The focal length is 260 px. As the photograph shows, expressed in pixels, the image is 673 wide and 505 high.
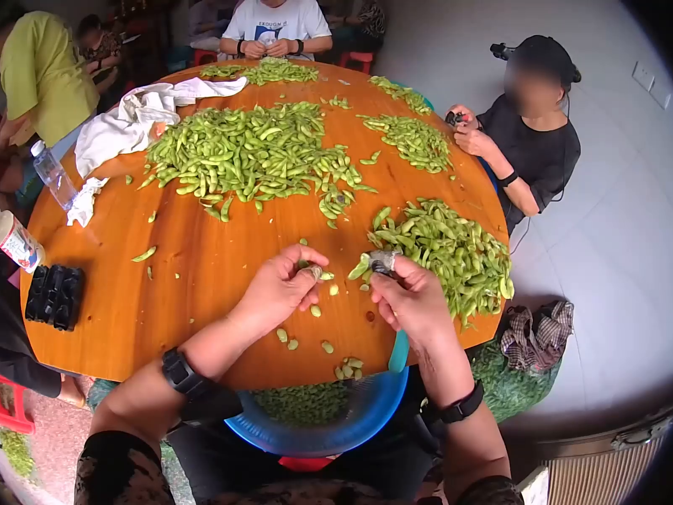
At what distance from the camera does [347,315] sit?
14.00 inches

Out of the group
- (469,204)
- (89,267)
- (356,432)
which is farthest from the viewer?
(469,204)

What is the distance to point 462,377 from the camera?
23.9 cm

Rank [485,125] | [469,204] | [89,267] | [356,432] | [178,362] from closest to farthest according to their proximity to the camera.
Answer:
1. [178,362]
2. [89,267]
3. [356,432]
4. [469,204]
5. [485,125]

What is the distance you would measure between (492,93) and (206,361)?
3.092m

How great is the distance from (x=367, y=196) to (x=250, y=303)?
30.5cm

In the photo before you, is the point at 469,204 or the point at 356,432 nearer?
the point at 356,432

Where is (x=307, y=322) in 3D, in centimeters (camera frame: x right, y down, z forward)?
(-3.9, 9.4, 33.7)

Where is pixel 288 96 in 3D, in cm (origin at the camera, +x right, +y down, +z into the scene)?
(-13.1, -45.5, 64.5)

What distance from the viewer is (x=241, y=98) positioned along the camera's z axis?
2.028ft

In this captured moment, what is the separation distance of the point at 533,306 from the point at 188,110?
1467 mm

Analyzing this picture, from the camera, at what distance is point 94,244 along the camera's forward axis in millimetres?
313

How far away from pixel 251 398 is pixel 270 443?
0.493 ft

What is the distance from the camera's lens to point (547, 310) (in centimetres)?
74.4

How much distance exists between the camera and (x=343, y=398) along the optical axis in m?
0.557

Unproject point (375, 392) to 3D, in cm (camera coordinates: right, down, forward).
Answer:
(9.5, 32.0, 52.7)

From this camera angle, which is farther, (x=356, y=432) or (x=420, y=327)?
(x=356, y=432)

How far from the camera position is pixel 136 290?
29.8 cm

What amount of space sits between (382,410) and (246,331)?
38.0 cm

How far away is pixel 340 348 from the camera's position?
0.328m

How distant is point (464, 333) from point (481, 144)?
0.534m

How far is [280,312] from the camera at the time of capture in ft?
0.877

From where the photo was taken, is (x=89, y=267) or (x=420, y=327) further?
(x=89, y=267)
